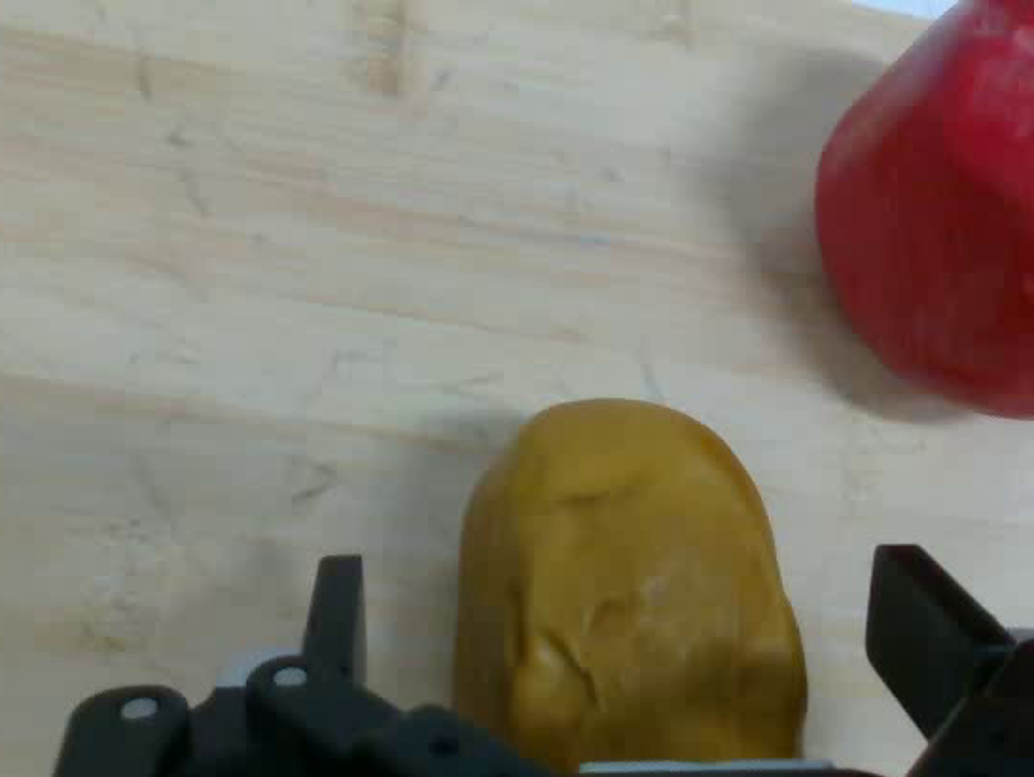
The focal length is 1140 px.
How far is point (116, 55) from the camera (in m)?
0.23
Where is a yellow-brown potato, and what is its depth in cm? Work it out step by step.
Pixel: (635, 580)
Opposite edges: (459, 594), (778, 573)
Apparent size = sqrt((778 - 459)**2 + (594 - 573)**2) = 320 px
Actual size ~ 5.1 cm
Depth = focal length * actual size / apparent size = 1140 * 5.1 / 320 = 18.2 cm
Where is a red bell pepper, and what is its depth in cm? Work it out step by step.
Pixel: (942, 228)
Opposite edges: (924, 36), (924, 385)
Apparent size = 385 - 36 = 349 px
Actual size ~ 6.5 cm
Depth = focal length * actual size / apparent size = 1140 * 6.5 / 349 = 21.2 cm
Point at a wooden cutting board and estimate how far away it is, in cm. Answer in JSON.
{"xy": [105, 285], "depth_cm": 22.1}
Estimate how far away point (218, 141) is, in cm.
23.1
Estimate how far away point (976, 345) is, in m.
0.21
